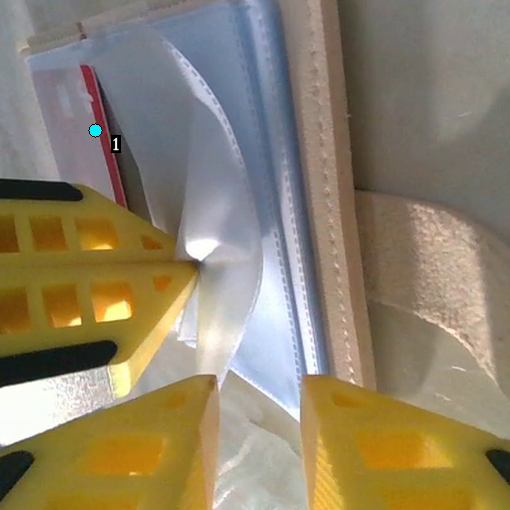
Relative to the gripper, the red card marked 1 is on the left.
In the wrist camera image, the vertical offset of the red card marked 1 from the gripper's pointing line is 1.0 in up.
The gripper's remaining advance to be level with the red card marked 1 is 3.4 in.
